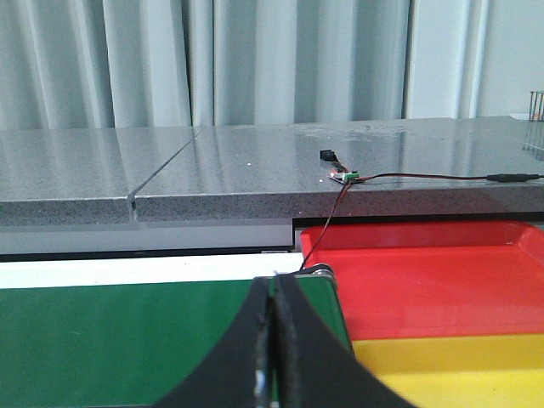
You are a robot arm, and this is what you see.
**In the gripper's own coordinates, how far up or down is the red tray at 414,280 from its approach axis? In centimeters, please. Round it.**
down: 21 cm

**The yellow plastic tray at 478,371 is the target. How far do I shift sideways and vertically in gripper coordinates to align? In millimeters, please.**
right: 178 mm, down: 203 mm

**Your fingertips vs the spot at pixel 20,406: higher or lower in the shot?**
higher

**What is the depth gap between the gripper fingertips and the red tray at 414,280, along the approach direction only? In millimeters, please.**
353 mm

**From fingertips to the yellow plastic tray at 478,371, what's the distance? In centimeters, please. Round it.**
33 cm

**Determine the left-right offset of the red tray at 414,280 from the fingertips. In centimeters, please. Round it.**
right: 17 cm

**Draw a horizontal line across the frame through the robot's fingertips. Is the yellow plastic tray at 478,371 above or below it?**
below

